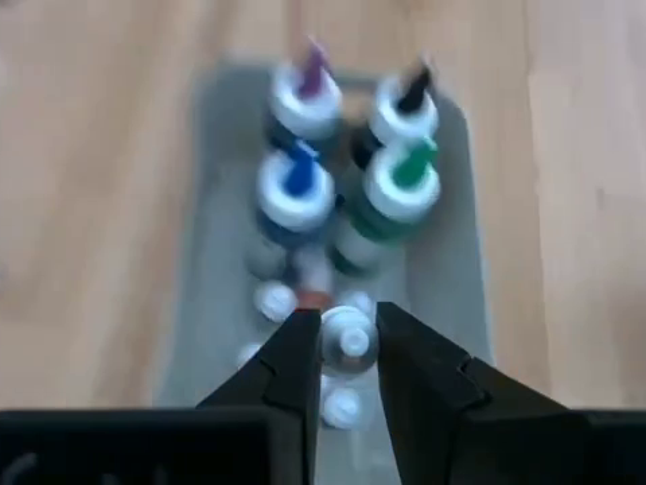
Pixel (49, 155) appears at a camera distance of 263mm.
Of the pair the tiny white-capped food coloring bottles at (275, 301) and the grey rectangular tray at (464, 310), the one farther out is the tiny white-capped food coloring bottles.
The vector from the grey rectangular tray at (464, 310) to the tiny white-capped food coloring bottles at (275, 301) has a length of 97mm.
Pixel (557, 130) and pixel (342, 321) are 313mm apart.
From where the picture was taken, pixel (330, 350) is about 95mm away.
